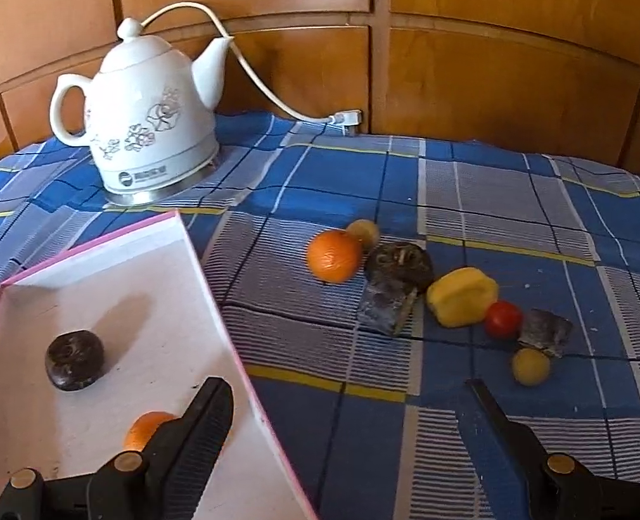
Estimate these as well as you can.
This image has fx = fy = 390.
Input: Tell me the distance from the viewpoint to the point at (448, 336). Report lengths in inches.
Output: 9.6 inches
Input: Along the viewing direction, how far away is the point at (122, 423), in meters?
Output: 0.196 meters
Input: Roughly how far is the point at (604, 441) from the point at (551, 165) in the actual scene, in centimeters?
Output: 35.8 centimeters
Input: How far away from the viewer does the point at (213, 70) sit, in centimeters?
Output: 36.8 centimeters
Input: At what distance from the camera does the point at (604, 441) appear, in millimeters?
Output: 170 millimeters
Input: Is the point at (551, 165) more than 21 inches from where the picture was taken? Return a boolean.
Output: false
